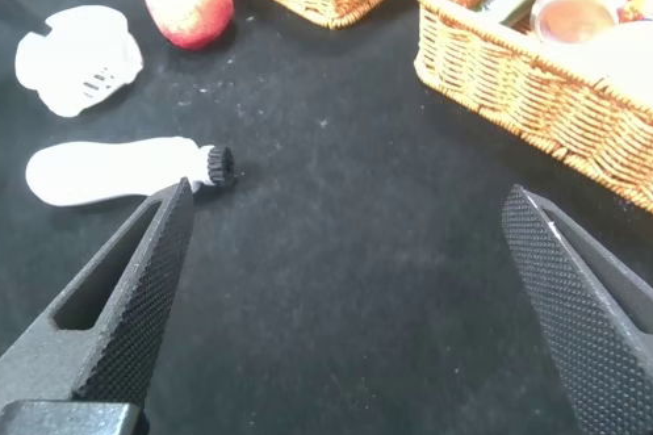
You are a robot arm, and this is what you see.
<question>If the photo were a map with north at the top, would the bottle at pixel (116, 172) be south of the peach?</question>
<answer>Yes.</answer>
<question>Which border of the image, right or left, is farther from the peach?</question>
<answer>Right.</answer>
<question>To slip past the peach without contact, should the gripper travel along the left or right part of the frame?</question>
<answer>Right.</answer>
